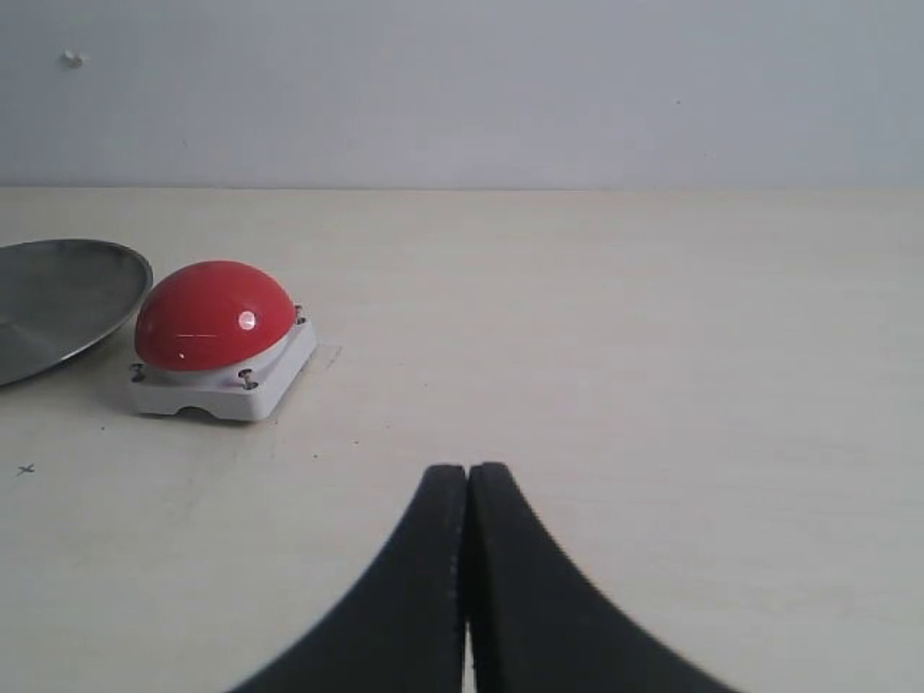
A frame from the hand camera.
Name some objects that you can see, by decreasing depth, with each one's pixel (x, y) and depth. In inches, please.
1. gray metal bowl: [59, 299]; 21.2 in
2. red dome push button: [223, 338]; 15.5 in

